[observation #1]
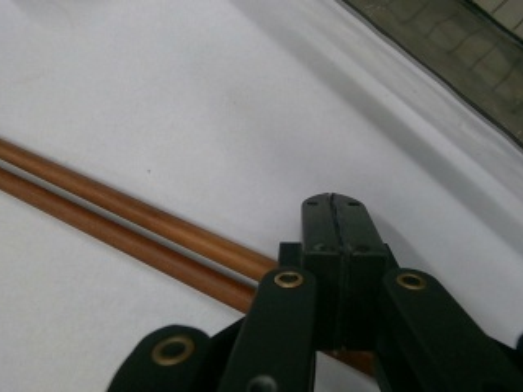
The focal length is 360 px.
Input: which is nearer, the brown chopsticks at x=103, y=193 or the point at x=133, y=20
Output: The brown chopsticks at x=103, y=193.
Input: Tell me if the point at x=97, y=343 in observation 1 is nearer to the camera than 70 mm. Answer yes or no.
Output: No.
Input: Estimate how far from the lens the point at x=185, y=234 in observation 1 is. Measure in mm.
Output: 112 mm.
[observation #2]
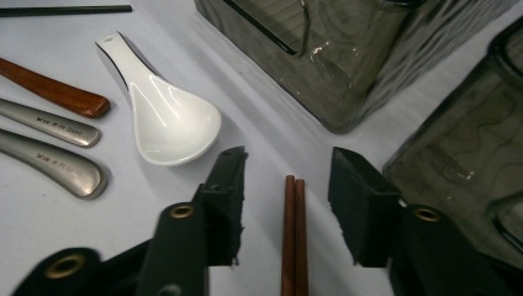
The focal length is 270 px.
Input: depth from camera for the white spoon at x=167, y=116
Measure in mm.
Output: 140 mm.
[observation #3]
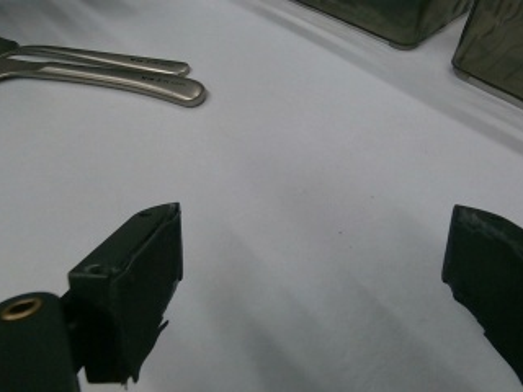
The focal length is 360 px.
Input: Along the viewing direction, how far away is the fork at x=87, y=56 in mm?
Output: 229 mm.
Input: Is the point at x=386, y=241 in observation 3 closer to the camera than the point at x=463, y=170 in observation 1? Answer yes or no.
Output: No.
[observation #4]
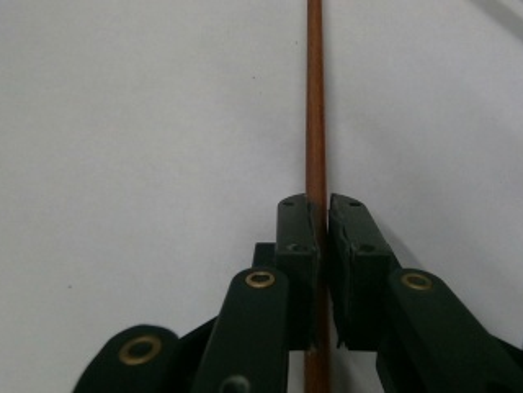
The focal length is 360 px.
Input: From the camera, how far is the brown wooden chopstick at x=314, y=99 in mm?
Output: 127 mm.
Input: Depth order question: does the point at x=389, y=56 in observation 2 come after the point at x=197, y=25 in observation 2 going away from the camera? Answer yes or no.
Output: No.
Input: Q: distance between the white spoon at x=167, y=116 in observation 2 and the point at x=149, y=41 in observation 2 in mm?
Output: 79 mm.
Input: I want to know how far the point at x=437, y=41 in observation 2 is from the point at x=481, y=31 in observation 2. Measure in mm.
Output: 87 mm.
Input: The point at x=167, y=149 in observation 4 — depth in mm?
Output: 130 mm.
